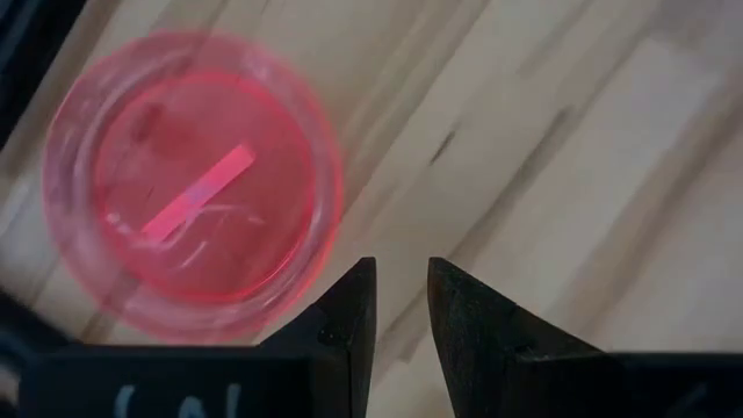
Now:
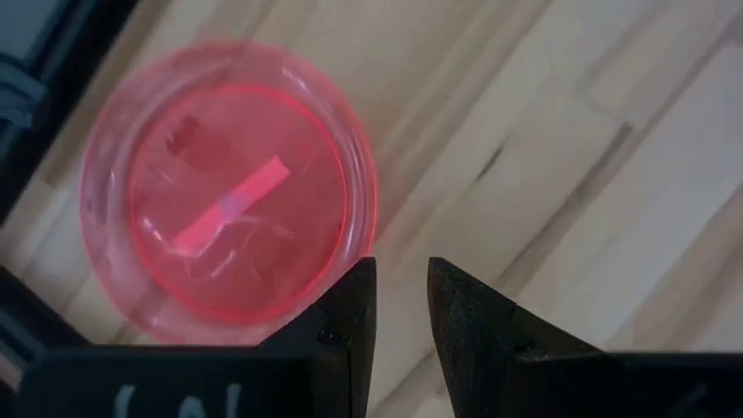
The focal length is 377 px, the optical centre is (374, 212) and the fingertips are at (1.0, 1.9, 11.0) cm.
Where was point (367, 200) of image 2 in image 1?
[332, 184]
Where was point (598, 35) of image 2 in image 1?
[534, 29]
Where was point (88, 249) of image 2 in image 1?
[55, 237]
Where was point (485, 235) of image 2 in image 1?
[441, 212]
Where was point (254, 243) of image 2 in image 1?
[225, 229]
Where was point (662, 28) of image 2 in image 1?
[590, 22]
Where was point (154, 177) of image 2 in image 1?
[120, 166]
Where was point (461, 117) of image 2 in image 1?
[415, 105]
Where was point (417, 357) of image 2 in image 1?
[385, 325]
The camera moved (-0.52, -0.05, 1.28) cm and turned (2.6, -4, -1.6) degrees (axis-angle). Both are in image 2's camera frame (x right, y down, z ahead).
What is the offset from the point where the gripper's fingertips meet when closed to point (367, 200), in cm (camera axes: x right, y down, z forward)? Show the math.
Same point in image 1: (332, 184)
Lens distortion: small
With the camera's turn undone = (332, 184) rotated by (-2.6, 4, 1.6) degrees = (359, 200)
Disparity in x = 359 - 367 = -8 px, too small to triangulate
Estimated depth ~ 18.3 cm
Right of the camera = (x - centre x) * depth / focal length = (367 - 374) * 18.3 / 377 = -0.3 cm
Down from the camera = (y - centre y) * depth / focal length = (200 - 212) * 18.3 / 377 = -0.6 cm
Offset = (right, down, depth) - fingertips = (-0.3, -0.6, 18.3) - (1.0, 1.9, 11.0) = (-1.3, -2.5, 7.3) cm
Between the fingers? no
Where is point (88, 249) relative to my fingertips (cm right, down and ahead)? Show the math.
Same point in image 1: (55, 237)
Lens distortion: small
With the camera's turn undone = (55, 237) rotated by (-2.6, 4, 1.6) degrees = (96, 244)
Disparity in x = 96 - 88 = 8 px, too small to triangulate
Estimated depth ~ 20.5 cm
Right of the camera = (x - centre x) * depth / focal length = (88 - 374) * 20.5 / 377 = -15.6 cm
Down from the camera = (y - centre y) * depth / focal length = (249 - 212) * 20.5 / 377 = 2.0 cm
Offset = (right, down, depth) - fingertips = (-15.6, 2.0, 20.5) - (1.0, 1.9, 11.0) = (-16.6, 0.1, 9.5) cm
Between the fingers? no
